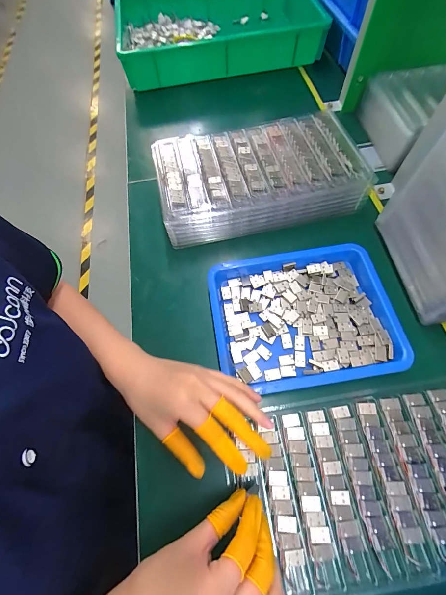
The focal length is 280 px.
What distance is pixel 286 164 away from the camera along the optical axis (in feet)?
1.330

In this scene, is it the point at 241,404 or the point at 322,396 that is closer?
the point at 241,404

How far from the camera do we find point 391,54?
23.33 inches

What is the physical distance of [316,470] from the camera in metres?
0.285

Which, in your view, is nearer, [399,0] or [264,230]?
[264,230]

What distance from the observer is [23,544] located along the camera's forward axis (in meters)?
0.170

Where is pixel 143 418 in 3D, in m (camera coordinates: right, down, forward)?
(-0.077, 0.118, 0.270)

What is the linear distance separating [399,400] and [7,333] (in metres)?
0.380

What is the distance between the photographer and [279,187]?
0.383 metres

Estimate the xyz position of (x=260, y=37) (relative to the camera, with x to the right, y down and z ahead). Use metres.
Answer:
(0.075, -0.519, 0.553)

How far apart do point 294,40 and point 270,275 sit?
1.836ft

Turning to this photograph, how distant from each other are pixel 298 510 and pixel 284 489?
0.020 metres

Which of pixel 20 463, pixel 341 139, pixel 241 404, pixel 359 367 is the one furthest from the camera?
pixel 341 139

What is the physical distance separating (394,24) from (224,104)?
339mm

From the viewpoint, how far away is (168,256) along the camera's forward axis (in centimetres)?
42.9

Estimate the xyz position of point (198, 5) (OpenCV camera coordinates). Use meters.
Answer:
(-0.058, -0.695, 0.660)

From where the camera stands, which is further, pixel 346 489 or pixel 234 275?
pixel 234 275

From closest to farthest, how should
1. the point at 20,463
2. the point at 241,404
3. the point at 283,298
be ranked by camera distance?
the point at 20,463 < the point at 241,404 < the point at 283,298

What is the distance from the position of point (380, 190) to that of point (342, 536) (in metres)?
0.459

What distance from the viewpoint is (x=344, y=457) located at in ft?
0.944

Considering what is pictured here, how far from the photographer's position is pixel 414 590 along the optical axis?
24.5 centimetres

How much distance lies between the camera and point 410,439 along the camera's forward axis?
292 millimetres

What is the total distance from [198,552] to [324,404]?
0.184m
